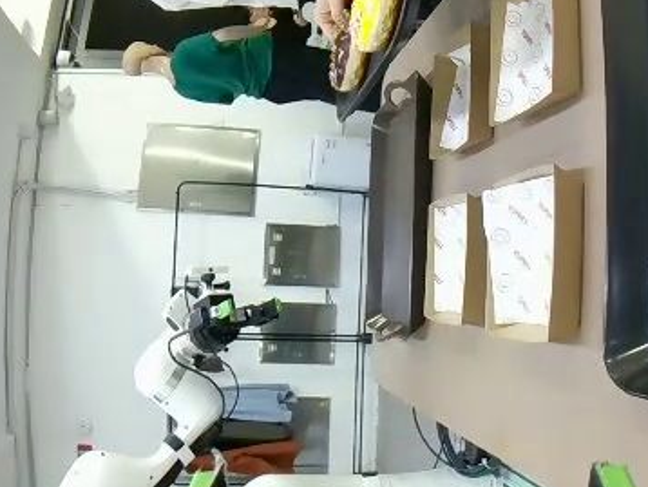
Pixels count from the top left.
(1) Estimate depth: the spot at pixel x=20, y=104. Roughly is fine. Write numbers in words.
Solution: Three hundred seventy-three centimetres
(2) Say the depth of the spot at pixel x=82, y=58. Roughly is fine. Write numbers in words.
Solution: Four hundred nineteen centimetres
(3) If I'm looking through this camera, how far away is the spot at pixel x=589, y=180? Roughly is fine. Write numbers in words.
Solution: Fifty centimetres
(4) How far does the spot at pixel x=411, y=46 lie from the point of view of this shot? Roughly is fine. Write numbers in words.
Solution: One hundred six centimetres
